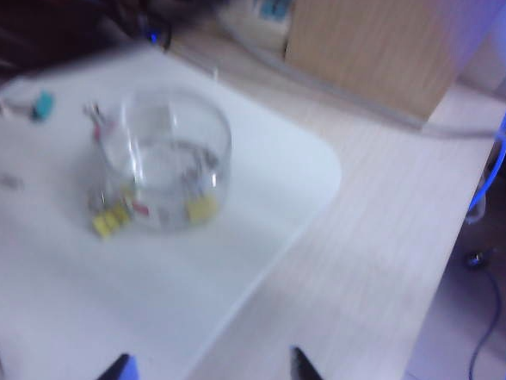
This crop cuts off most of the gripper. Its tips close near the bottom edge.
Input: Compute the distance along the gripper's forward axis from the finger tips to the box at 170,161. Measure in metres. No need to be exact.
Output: 0.27 meters
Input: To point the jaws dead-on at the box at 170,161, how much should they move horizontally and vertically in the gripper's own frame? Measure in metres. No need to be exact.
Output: left 0.07 meters / down 0.06 meters
